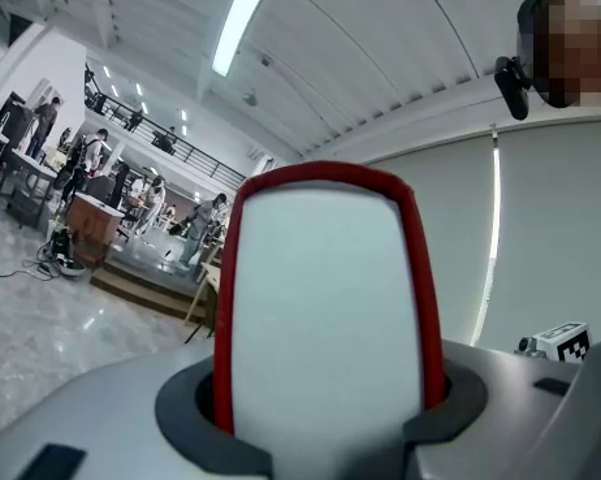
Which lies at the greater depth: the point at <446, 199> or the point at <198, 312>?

the point at <198, 312>

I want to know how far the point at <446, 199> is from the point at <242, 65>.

around 8.2 feet

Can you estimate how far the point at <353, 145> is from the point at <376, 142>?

around 1.1 feet

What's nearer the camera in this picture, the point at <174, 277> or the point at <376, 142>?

the point at <376, 142>

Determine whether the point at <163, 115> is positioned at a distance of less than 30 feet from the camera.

yes

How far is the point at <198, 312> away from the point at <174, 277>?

around 2.8 feet

